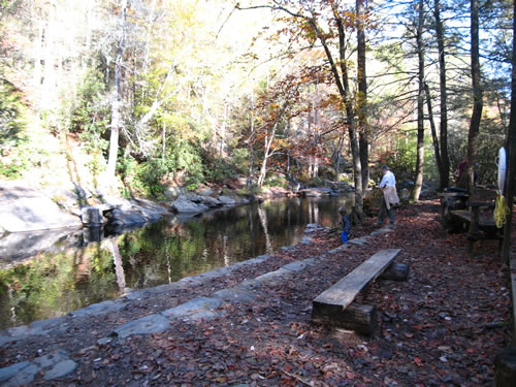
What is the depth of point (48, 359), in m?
3.154
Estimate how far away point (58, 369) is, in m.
2.930
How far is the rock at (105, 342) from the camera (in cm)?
335.0
